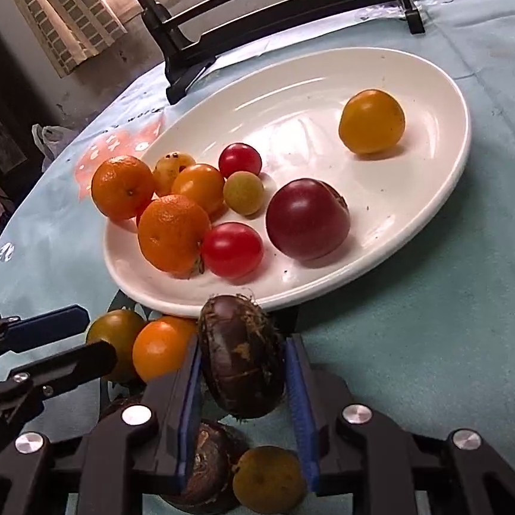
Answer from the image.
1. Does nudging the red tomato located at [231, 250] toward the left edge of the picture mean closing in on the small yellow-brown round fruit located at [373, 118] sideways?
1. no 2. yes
1
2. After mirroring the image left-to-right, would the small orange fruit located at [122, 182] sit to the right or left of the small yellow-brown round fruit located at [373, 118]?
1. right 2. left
1
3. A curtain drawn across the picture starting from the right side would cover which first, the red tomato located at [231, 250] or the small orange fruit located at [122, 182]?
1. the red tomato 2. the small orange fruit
1
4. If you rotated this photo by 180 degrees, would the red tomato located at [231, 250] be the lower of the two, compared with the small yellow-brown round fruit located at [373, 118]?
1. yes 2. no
2
